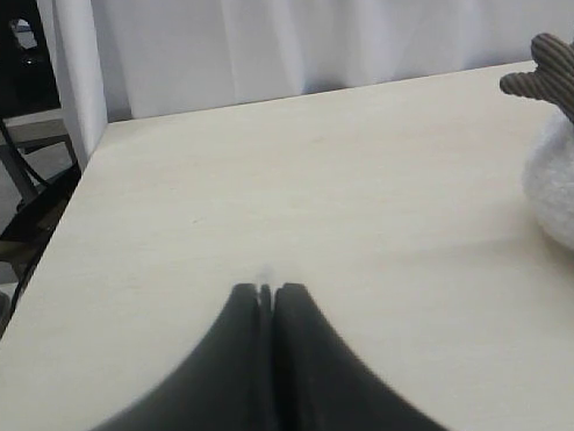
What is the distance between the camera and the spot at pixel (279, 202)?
19.3 in.
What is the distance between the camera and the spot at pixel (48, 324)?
16.1 in.
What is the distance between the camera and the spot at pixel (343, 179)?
19.9 in.
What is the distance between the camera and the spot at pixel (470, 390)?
12.4 in.
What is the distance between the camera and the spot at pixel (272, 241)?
17.6 in.
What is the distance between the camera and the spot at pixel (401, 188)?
18.9 in.
